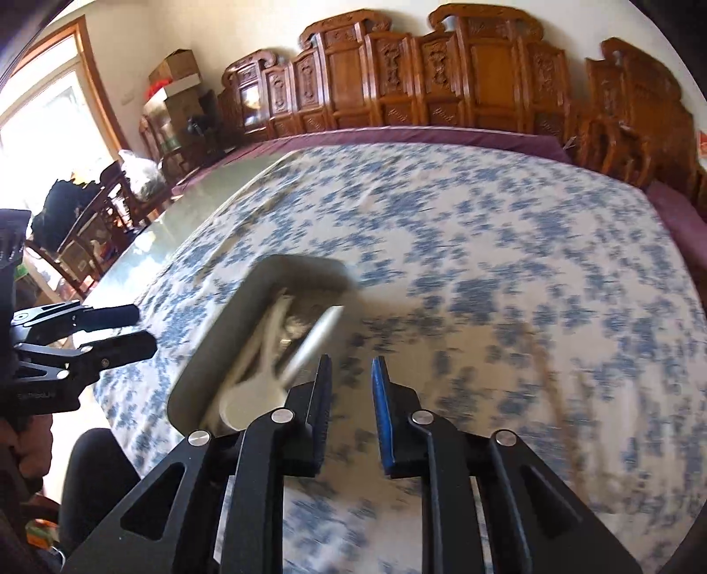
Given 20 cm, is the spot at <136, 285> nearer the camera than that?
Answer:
No.
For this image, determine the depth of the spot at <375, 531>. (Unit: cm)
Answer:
Its depth is about 14.5 cm.
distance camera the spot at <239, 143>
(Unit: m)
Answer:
Its depth is about 1.569 m.
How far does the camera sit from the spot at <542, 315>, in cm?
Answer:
Around 22.7 cm.
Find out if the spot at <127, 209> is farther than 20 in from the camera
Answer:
Yes.
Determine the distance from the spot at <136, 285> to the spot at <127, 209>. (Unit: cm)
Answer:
That's roughly 114.7 cm.
